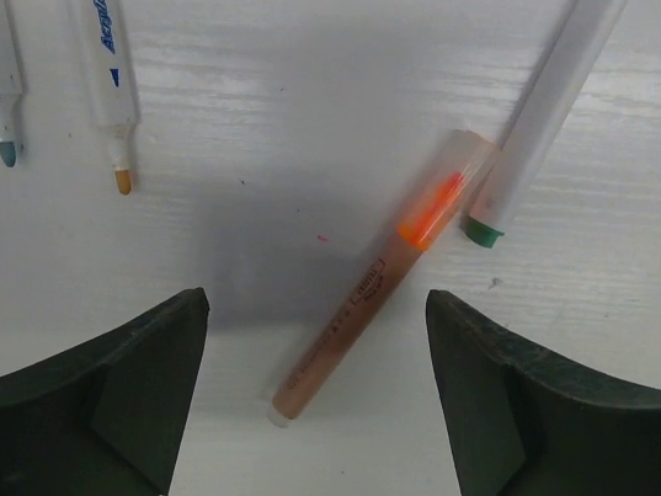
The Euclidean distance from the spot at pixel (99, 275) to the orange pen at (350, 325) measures 85 millimeters.
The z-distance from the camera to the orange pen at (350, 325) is 163 millimeters.
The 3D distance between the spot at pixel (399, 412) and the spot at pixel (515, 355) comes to 100 millimeters.
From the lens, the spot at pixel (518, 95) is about 147 millimeters away.
